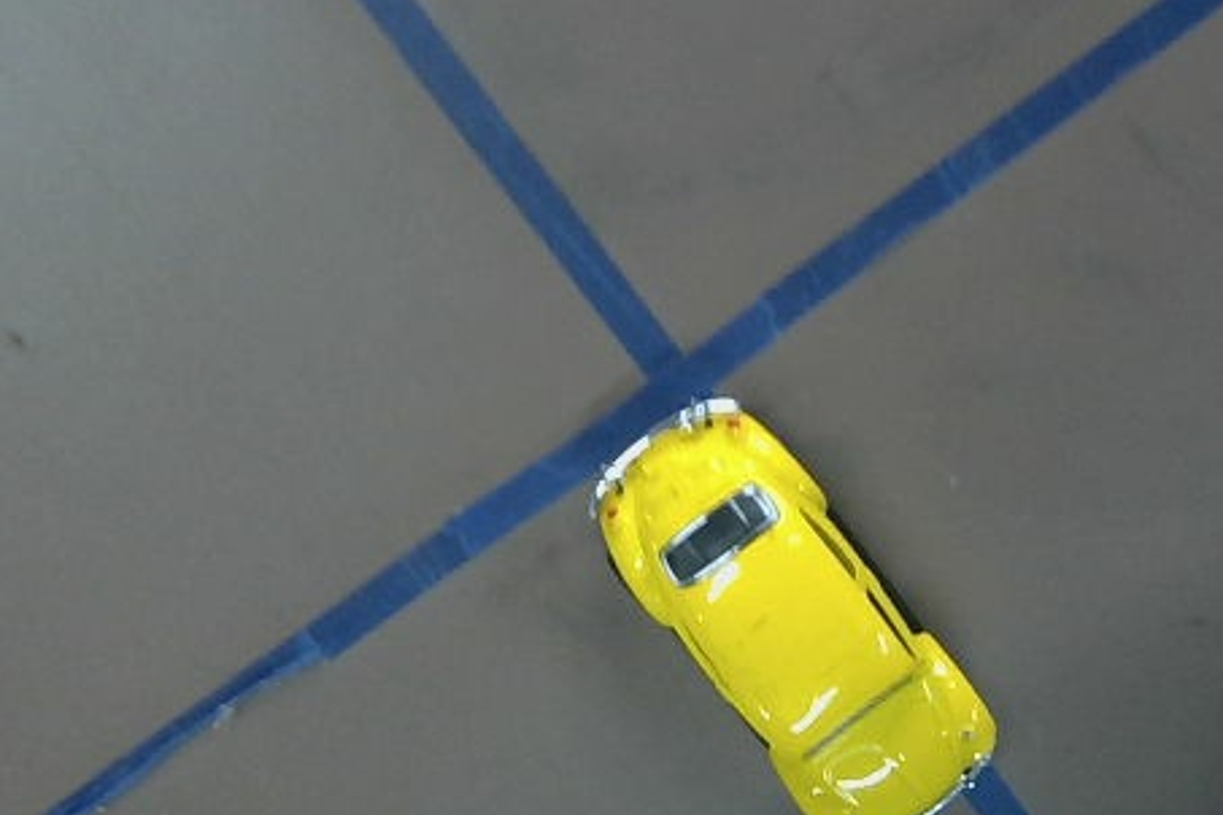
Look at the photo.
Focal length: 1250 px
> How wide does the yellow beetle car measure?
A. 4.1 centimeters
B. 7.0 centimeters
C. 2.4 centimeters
A. 4.1 centimeters
